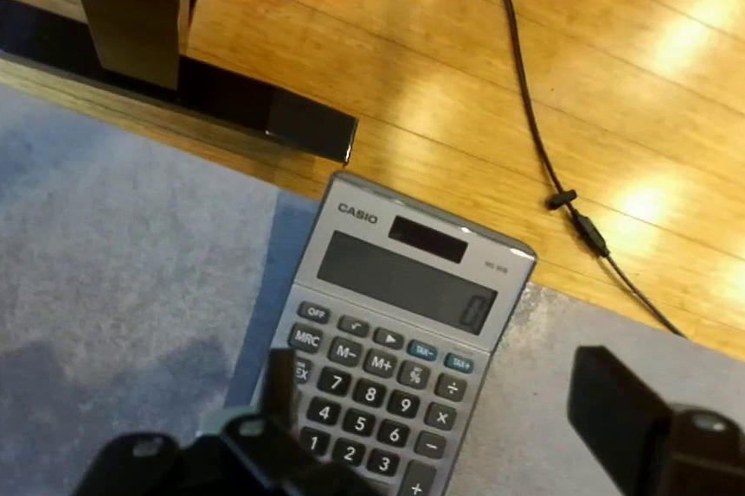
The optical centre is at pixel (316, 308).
Input: x, y, z in millimeters of the calculator relative to the camera (x right, y down, z forward)?
Output: (43, -15, 289)
Input: Give three numbers, x, y, z, in millimeters: the position of the display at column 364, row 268 relative to the camera, with axes x right, y down, z forward.
Output: (21, -19, 284)
